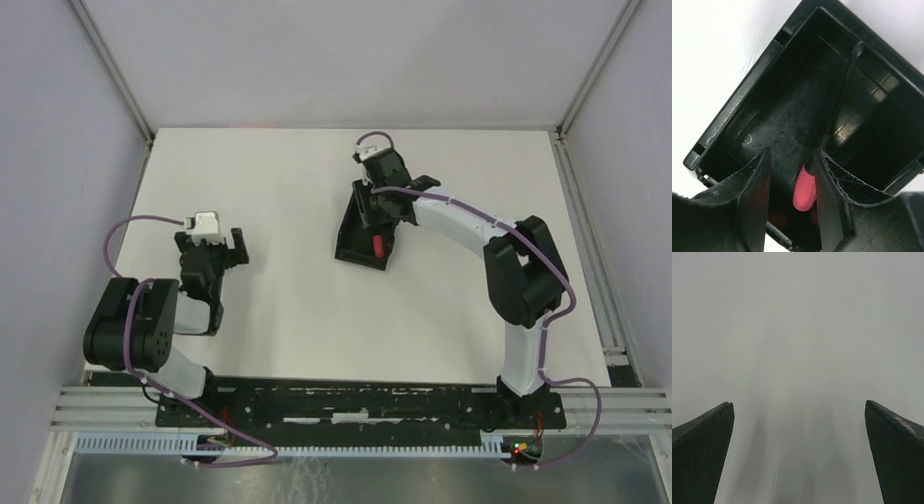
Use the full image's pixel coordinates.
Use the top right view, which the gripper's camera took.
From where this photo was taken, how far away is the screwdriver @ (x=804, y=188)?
19.8cm
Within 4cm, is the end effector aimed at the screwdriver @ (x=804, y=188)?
no
